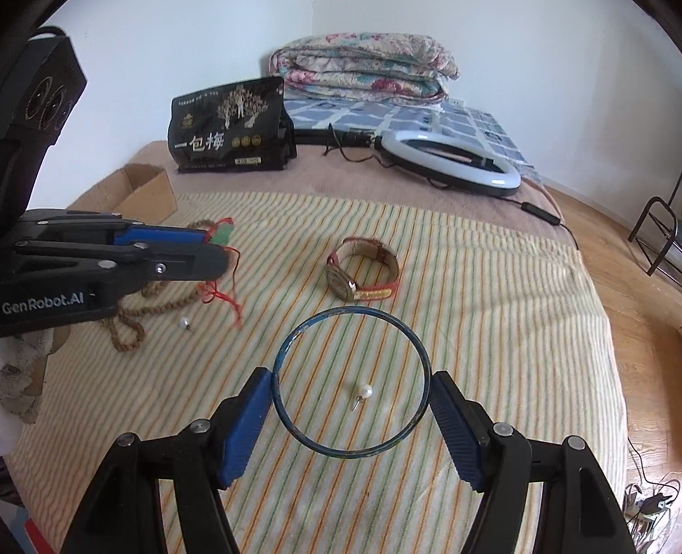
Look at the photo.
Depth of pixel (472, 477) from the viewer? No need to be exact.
57 mm
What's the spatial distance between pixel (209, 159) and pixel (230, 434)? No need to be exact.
463 mm
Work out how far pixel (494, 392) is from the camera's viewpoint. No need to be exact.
159 mm
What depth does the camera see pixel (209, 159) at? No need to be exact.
407 mm
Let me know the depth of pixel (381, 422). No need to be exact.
152 mm
